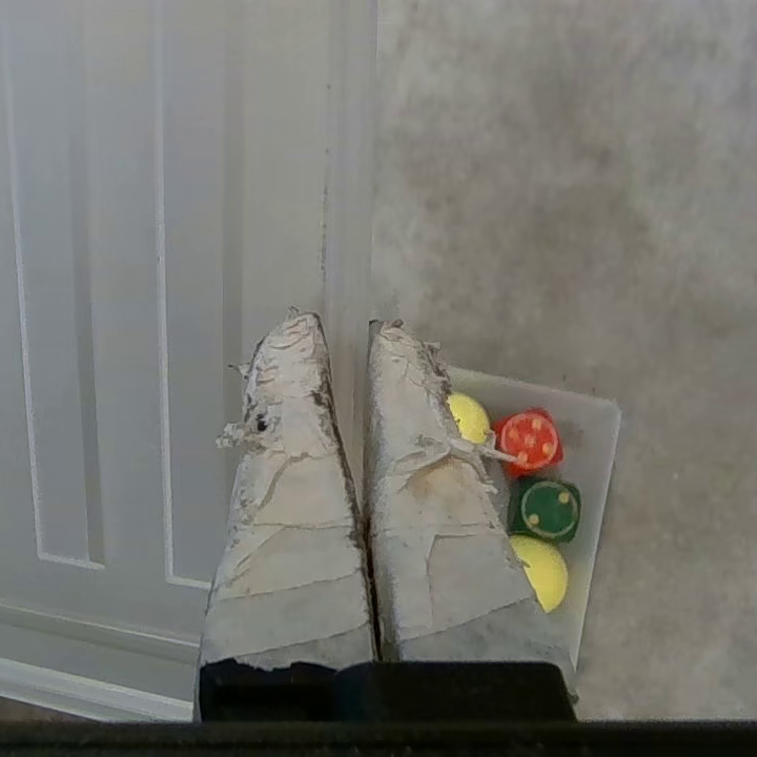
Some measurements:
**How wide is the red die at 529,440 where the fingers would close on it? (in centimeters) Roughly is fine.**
5 centimeters

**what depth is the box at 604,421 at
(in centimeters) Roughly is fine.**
55 centimeters

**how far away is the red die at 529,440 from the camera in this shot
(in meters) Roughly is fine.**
0.58 meters

